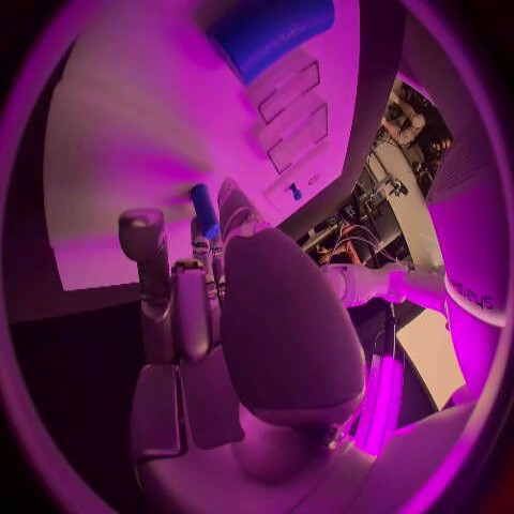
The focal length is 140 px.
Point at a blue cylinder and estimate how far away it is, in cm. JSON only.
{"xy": [209, 225], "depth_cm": 10.9}
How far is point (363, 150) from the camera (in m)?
0.233
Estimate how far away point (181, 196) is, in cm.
12.5
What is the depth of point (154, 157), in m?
0.081
